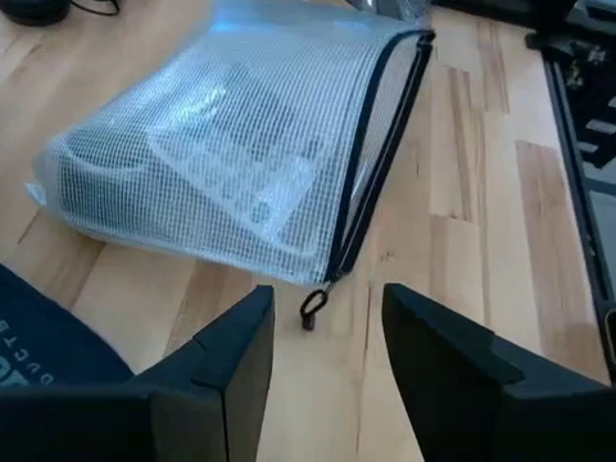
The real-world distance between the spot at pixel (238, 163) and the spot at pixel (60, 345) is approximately 13.6 cm.
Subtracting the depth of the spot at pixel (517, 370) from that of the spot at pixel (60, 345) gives 13.1 cm.
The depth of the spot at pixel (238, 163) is 25.4 cm.
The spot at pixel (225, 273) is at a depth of 30.6 cm.
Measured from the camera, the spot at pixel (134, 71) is 39.9 cm away.
